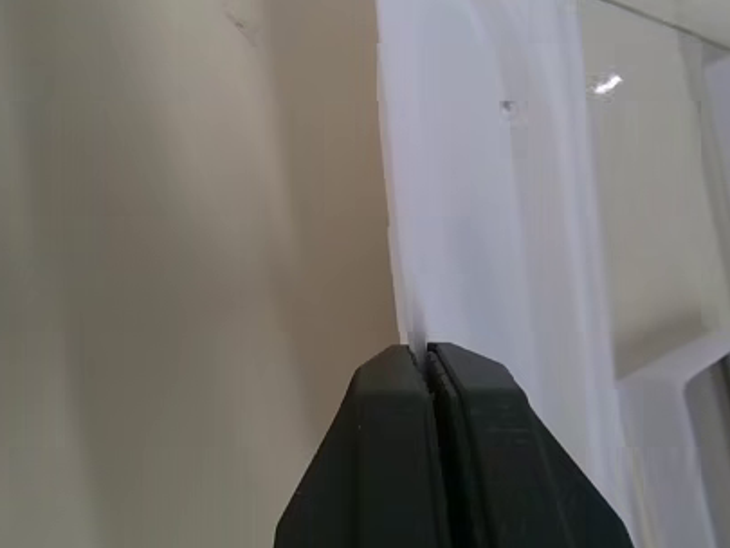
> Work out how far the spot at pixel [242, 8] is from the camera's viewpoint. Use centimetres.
About 13.2 centimeters
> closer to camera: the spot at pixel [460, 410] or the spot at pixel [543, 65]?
The spot at pixel [460, 410]
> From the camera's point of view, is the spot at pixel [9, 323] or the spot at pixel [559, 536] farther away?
The spot at pixel [9, 323]
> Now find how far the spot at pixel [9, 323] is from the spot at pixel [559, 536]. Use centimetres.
About 7.8 centimeters
